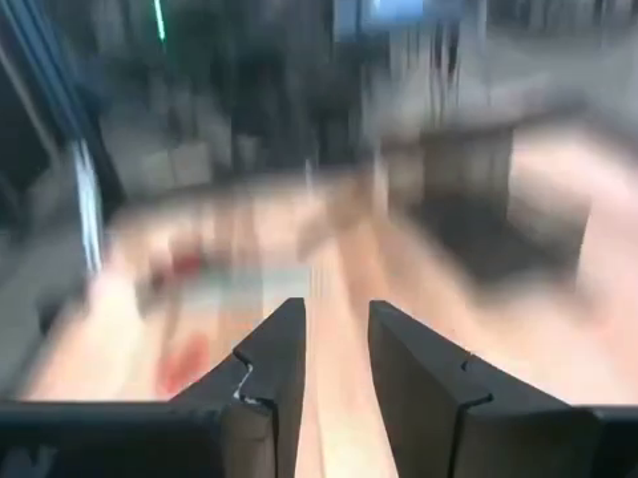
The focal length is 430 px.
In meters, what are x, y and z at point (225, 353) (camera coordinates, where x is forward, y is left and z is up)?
(0.385, 0.085, -0.104)

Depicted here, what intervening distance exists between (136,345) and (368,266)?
0.246m

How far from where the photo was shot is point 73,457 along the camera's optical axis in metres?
0.035

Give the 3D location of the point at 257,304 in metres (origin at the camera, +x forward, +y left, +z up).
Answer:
(0.433, 0.063, -0.066)

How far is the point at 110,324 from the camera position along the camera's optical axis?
17.37 inches

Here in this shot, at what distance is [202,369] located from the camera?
0.371 metres

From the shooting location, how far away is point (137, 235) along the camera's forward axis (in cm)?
59.4

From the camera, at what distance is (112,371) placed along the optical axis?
387 millimetres

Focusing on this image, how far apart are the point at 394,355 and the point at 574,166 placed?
571 mm

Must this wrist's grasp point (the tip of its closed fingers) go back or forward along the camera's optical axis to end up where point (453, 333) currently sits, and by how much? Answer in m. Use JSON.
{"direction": "forward", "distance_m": 0.254}

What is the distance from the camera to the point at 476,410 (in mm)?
58

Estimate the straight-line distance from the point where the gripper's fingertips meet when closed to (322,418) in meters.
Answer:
0.236

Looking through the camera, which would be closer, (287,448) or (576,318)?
(287,448)

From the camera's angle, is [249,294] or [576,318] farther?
[249,294]

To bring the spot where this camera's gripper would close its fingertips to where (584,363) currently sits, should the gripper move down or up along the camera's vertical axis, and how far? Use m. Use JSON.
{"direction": "down", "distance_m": 0.072}

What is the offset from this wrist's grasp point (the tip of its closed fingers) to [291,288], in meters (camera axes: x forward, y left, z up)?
(0.336, 0.034, -0.032)

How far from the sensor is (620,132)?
0.597m

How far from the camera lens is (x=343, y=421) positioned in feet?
1.025

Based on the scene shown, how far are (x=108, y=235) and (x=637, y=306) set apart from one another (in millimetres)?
618

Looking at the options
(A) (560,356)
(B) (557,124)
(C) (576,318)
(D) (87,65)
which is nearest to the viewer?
(A) (560,356)

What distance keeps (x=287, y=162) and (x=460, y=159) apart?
11.12 inches

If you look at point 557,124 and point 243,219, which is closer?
point 243,219

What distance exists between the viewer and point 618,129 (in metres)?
0.602

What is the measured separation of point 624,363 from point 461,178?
274 mm

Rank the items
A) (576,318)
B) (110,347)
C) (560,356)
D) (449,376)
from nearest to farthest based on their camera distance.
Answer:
(449,376) → (560,356) → (576,318) → (110,347)

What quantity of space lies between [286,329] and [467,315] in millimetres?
327

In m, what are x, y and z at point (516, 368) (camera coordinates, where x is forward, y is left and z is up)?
(0.329, -0.147, -0.097)
